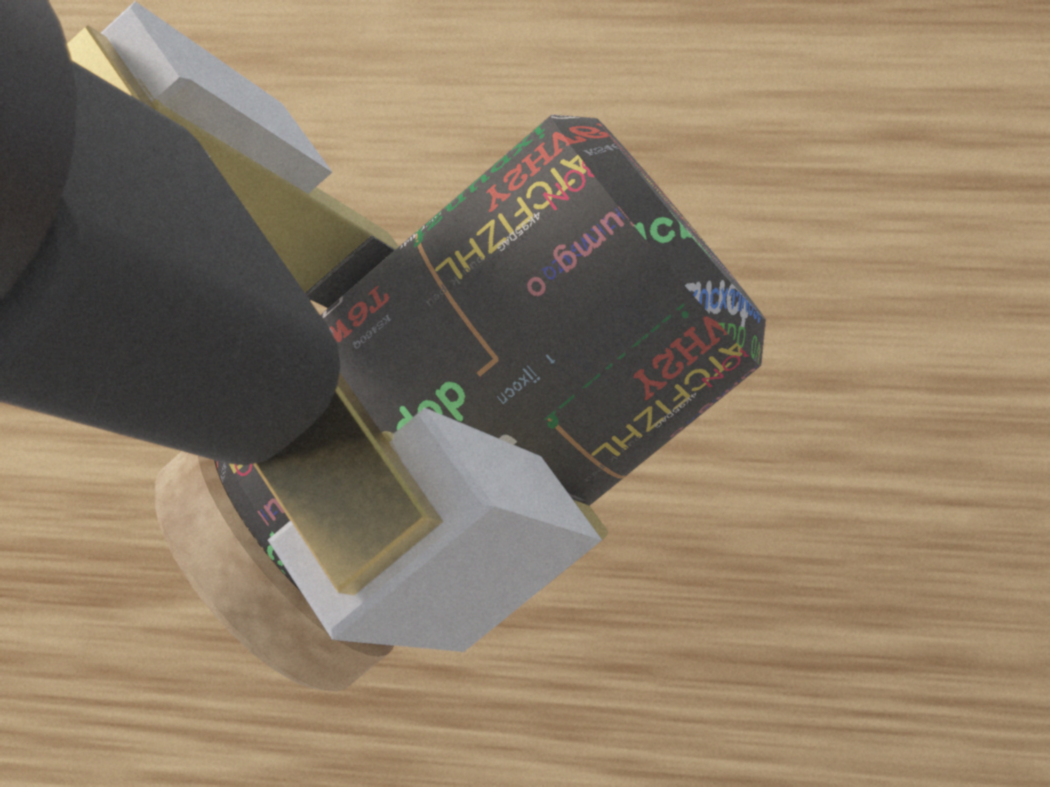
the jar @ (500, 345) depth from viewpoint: 11.9 inches
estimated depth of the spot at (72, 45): 10.3 inches
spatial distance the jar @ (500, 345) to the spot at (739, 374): 1.8 inches
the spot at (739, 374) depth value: 12.5 inches
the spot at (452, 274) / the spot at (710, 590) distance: 16.2 inches
